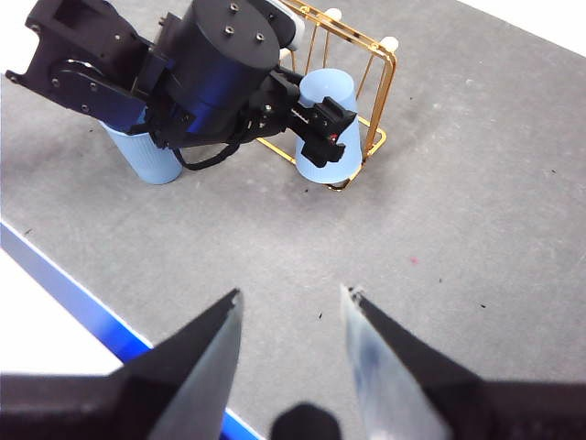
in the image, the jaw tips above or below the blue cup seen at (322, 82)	Below.
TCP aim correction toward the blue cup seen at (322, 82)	23 millimeters right / 49 millimeters up.
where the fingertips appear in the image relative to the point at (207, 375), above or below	Above.
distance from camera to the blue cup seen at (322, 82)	412 millimeters.
